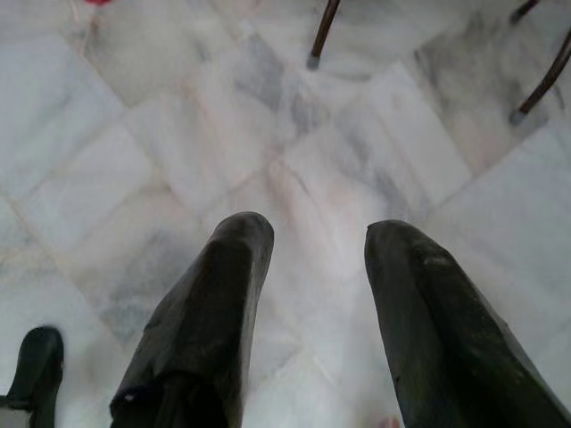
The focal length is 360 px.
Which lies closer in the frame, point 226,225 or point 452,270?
point 452,270

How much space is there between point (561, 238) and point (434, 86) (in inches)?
16.92

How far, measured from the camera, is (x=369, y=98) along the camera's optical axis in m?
0.775

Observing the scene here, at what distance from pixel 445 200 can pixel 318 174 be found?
0.870 feet

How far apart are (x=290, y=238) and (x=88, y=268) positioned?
374mm

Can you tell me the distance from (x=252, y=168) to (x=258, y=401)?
0.430 m

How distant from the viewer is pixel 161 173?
701mm

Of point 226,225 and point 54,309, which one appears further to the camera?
point 54,309

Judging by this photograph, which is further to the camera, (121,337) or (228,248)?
(121,337)

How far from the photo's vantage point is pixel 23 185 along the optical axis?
2.223 feet

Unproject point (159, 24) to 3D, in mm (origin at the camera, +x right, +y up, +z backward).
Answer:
(-288, 413, -807)

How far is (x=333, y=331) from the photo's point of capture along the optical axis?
65.3 centimetres

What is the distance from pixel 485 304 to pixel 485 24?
100.9 cm

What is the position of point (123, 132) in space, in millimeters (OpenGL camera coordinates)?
(-328, 150, -718)

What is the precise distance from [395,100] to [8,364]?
0.892m

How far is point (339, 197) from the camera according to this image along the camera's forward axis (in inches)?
27.89

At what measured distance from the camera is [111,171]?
695 mm

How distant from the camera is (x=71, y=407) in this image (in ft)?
1.984

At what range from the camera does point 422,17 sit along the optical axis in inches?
33.44

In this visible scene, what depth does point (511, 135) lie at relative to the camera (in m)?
0.798

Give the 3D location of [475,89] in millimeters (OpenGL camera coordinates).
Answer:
(432, 267, -813)

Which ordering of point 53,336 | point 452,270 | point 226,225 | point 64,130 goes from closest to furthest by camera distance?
point 452,270 < point 226,225 < point 53,336 < point 64,130

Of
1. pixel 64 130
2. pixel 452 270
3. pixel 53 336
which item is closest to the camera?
pixel 452 270
